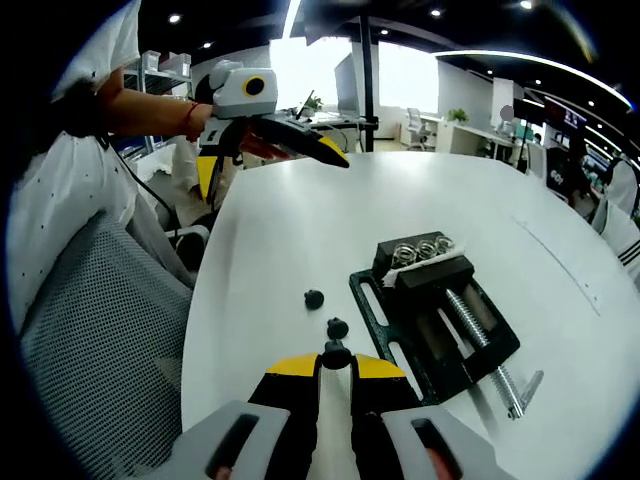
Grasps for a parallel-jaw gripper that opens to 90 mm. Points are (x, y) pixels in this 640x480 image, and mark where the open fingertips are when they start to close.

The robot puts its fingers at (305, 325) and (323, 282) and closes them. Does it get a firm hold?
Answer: Yes

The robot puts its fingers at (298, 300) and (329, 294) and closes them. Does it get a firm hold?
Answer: Yes

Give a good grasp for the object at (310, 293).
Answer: [[295, 305], [335, 298]]

